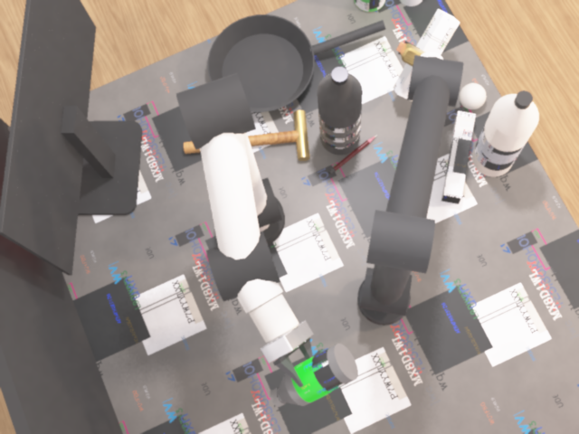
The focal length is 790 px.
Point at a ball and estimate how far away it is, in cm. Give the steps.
Location: (472, 96)
Edge pixels: (472, 83), (472, 108)
Apparent size = 108 − 83 = 25 px
True size ≈ 5.4 cm
Depth = focal length × true size / apparent size = 790 × 5.4 / 25 = 170.6 cm
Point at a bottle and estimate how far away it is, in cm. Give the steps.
Location: (339, 111)
Edge pixels: (318, 110), (361, 110)
Apparent size = 361 − 318 = 43 px
True size ≈ 8.3 cm
Depth = focal length × true size / apparent size = 790 × 8.3 / 43 = 152.5 cm
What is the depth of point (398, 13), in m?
1.829
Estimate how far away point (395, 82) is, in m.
1.710
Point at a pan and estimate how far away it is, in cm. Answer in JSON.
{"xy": [271, 58], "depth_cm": 181.4}
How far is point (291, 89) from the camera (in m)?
1.789
